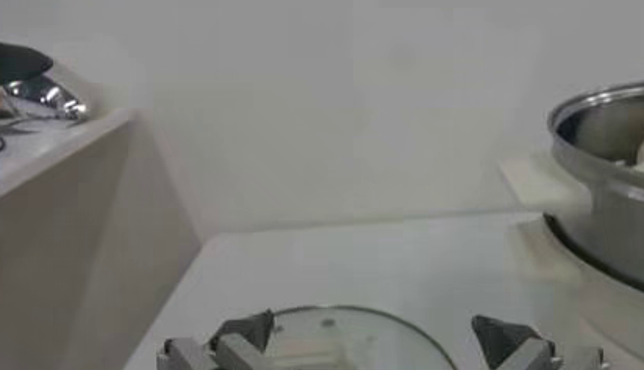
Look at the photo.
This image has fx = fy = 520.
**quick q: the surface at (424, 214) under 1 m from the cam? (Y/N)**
Y

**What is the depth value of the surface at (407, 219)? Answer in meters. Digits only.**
0.742

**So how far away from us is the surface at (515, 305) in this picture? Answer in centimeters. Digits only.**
52.7

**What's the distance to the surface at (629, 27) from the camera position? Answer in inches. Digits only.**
24.2

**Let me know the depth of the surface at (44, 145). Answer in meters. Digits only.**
0.586

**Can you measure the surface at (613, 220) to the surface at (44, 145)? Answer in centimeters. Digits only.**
56.4

